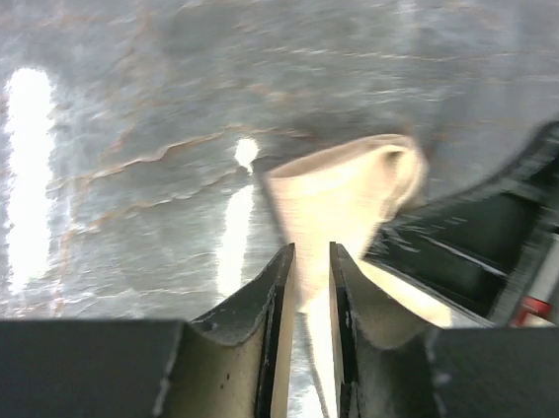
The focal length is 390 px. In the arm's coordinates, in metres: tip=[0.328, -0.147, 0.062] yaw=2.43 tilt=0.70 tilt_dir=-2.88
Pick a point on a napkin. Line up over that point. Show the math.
Napkin: at (340, 189)
Spot straight below the gripper: (264, 211)
Gap right in the picture ≈ 0.031 m
Gap up in the picture ≈ 0.013 m
Picture right, in the arm's axes = (cos(yaw), sin(yaw)) = (cos(2.43), sin(2.43)) = (-0.757, 0.653)
Picture up, in the arm's axes = (-sin(yaw), cos(yaw)) = (-0.653, -0.757)
Move = gap right · picture right + gap up · picture up = 0.031 · (-0.757, 0.653) + 0.013 · (-0.653, -0.757) = (-0.032, 0.010) m
Goal = tip + move = (0.328, -0.147) + (-0.032, 0.010) = (0.296, -0.137) m
Distance to move = √((-0.032)² + 0.010²) = 0.034 m
Lined up to begin with (within 0.02 m)? 0.034 ≥ 0.02, so no
